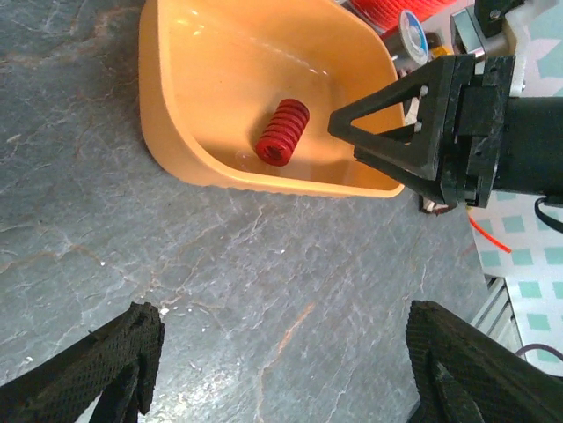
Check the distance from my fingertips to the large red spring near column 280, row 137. ~206 mm
